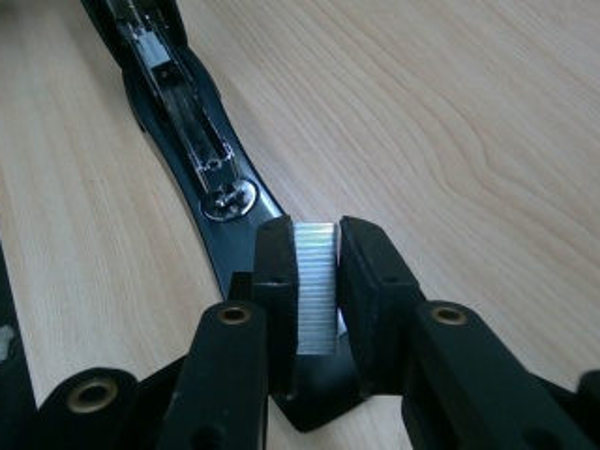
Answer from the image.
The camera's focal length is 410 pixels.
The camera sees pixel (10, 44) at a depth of 0.301 m.
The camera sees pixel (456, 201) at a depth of 0.213 m.
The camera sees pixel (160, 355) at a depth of 0.185 m.
